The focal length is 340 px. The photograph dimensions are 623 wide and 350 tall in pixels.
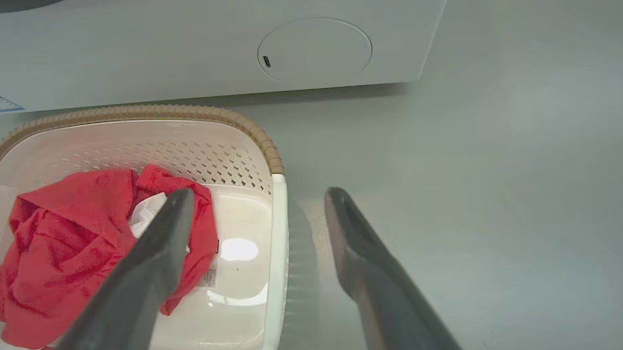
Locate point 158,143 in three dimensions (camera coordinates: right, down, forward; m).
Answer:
(-0.144, -0.031, 0.302)

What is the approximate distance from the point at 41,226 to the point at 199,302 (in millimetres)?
168

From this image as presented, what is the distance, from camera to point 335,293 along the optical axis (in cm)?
32.6

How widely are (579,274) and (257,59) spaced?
346mm

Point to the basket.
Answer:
(141, 112)

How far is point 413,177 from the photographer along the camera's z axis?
0.351 m

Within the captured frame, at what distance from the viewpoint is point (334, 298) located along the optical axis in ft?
1.068

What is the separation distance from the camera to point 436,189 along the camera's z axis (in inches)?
13.54

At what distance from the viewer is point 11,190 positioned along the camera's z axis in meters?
0.285

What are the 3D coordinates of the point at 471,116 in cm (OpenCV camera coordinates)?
(16.2, -5.9, 36.3)

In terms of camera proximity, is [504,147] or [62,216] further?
[504,147]

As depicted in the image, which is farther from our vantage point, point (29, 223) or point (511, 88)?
point (511, 88)

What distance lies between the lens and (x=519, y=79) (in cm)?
36.8

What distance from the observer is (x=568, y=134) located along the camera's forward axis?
342mm

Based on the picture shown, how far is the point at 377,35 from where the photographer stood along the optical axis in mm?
306

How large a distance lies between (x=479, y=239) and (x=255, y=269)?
0.218 metres

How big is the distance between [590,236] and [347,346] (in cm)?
23.4
